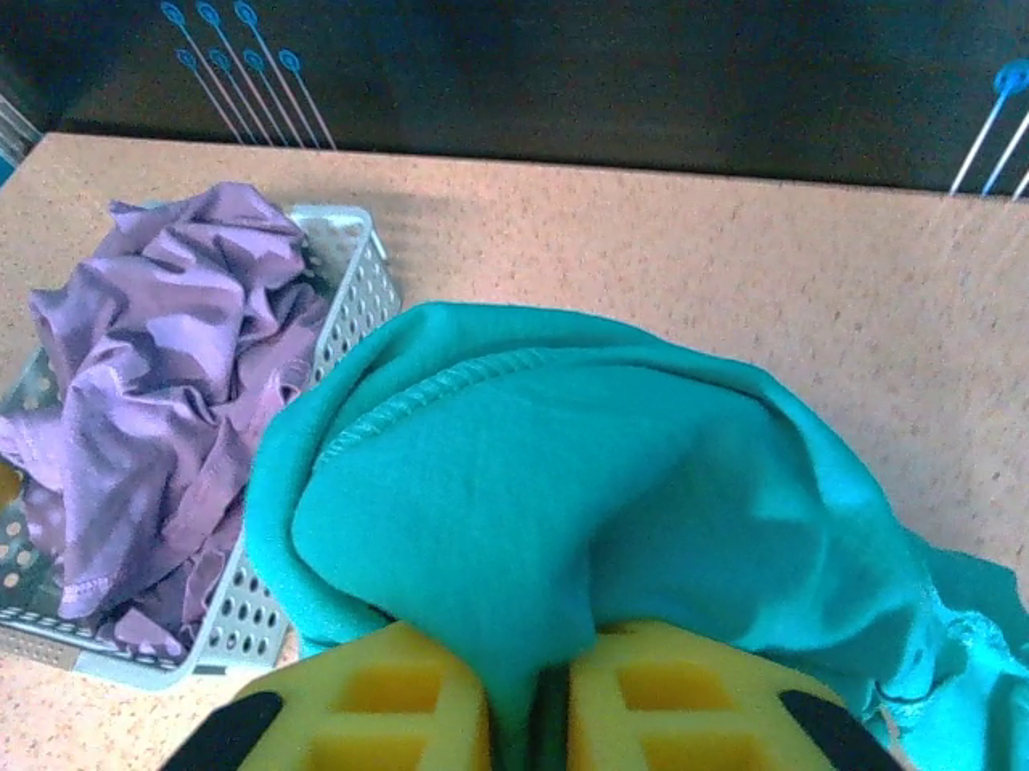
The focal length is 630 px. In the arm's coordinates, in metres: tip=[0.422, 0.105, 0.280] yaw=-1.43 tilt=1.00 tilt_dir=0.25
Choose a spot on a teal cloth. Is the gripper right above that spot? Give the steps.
Teal cloth: at (508, 481)
Going straight down, the gripper lands at: (526, 625)
Gap right in the image: about 0.002 m
Gap up in the image: about 0.014 m
Image right, in the arm's axes = (cos(yaw), sin(yaw)) = (cos(-1.43), sin(-1.43)) = (0.140, -0.990)
Image up, in the arm's axes = (-sin(yaw), cos(yaw)) = (0.990, 0.140)
Move = gap right * image right + gap up * image up = 0.002 * (0.140, -0.990) + 0.014 * (0.990, 0.140) = (0.014, 0.000) m
Target = tip + move = (0.422, 0.105) + (0.014, 0.000) = (0.436, 0.105) m
Length of the move = sqrt(0.014^2 + 0.000^2) = 0.014 m
Lined up (within 0.02 m)? 0.014 < 0.02, so yes
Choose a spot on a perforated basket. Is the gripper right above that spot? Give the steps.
Perforated basket: at (245, 625)
Going straight down, the gripper lands at: (526, 625)
Gap right in the image: about -0.188 m
Gap up in the image: about 0.044 m
Image right, in the arm's axes = (cos(yaw), sin(yaw)) = (cos(-1.43), sin(-1.43)) = (0.140, -0.990)
Image up, in the arm's axes = (-sin(yaw), cos(yaw)) = (0.990, 0.140)
Move = gap right * image right + gap up * image up = -0.188 * (0.140, -0.990) + 0.044 * (0.990, 0.140) = (0.017, 0.192) m
Target = tip + move = (0.422, 0.105) + (0.017, 0.192) = (0.439, 0.297) m
Length of the move = sqrt(0.017^2 + 0.192^2) = 0.193 m
Lined up (within 0.02 m)? 0.193 >= 0.02, so no
